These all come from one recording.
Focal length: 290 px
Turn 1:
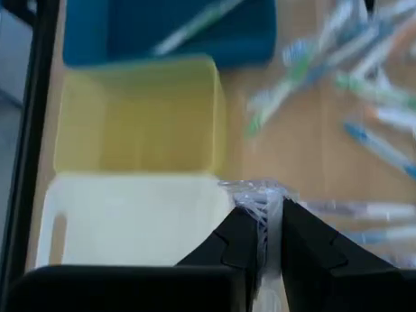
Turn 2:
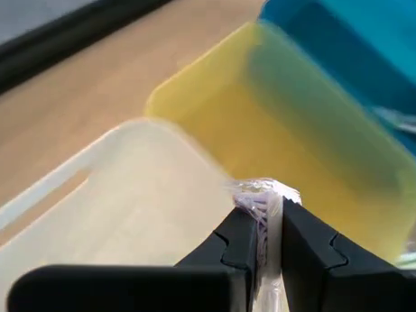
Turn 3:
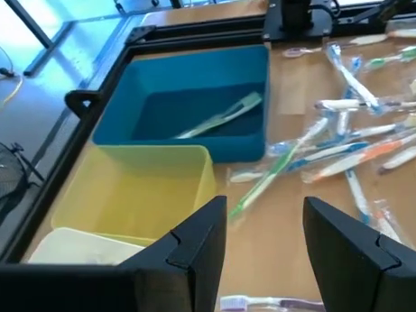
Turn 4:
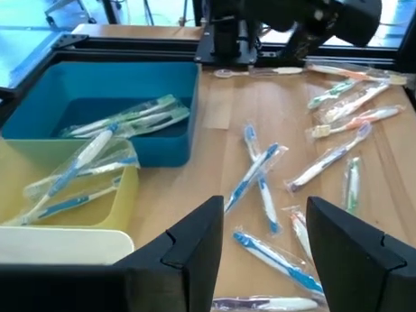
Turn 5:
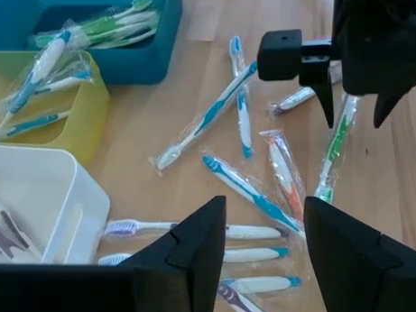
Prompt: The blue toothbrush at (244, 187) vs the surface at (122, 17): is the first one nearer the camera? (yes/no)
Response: Yes.

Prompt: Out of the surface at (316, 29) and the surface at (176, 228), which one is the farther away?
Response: The surface at (316, 29).

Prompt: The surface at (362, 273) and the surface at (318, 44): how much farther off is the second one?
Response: About 194 millimeters.

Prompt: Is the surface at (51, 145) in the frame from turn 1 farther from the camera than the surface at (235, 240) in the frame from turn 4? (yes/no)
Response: Yes.

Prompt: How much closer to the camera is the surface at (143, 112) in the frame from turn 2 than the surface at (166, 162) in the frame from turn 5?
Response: 95 millimeters.

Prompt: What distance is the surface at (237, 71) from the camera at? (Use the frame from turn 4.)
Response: About 591 millimeters.

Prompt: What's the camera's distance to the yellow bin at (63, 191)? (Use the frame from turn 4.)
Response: About 400 millimeters.

